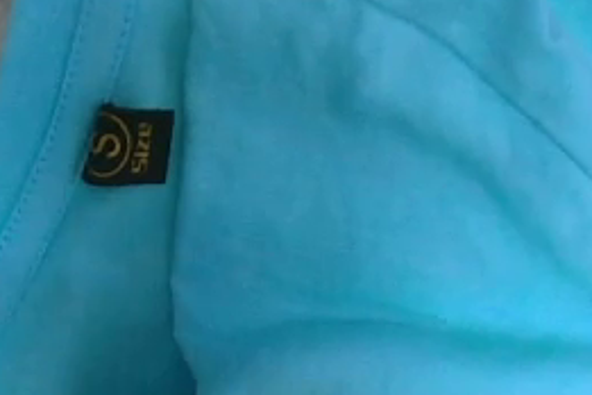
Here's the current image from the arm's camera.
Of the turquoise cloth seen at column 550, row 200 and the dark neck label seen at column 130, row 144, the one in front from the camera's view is the dark neck label.
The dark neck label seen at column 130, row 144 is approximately 0.6 in in width.
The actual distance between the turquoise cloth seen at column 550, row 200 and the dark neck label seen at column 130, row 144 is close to 3.9 in.
